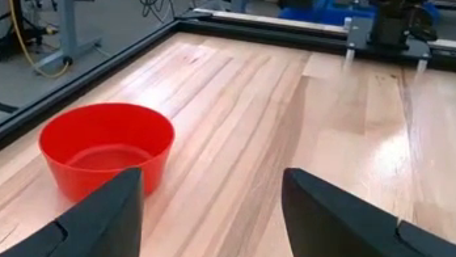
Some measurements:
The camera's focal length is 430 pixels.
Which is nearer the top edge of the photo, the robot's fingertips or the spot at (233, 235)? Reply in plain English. The robot's fingertips are closer to the top edge than the spot at (233, 235).
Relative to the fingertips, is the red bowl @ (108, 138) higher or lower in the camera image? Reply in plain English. The red bowl @ (108, 138) is higher in the camera image.
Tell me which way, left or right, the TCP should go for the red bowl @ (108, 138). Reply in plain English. Left, that's it.
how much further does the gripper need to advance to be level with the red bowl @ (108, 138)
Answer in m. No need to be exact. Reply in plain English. Close to 0.30 meters.
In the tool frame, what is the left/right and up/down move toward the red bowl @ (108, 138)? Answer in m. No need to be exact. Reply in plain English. Move 0.08 meters to the left and 0.11 meters down.
